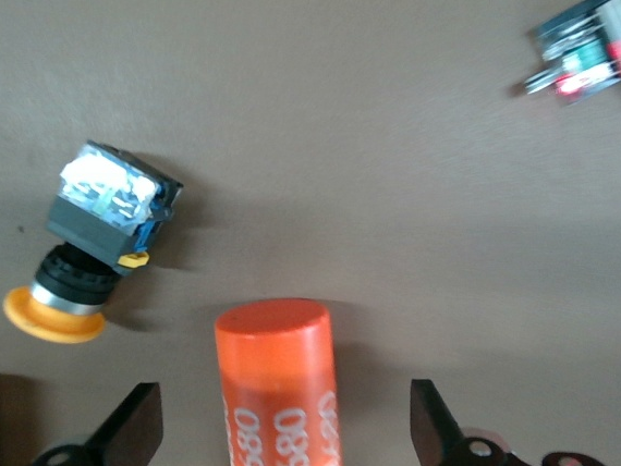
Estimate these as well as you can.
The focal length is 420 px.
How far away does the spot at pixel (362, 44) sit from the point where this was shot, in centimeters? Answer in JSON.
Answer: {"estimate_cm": 17.6}
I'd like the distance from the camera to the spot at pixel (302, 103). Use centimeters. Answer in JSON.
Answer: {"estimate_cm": 18.1}
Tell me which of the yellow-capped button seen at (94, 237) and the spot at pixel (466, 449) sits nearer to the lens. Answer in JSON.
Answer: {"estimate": "spot at pixel (466, 449)"}
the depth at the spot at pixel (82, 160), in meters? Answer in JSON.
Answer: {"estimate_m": 0.162}
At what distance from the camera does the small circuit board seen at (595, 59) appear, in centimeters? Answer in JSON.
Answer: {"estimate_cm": 16.4}
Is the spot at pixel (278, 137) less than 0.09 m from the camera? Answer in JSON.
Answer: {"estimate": false}
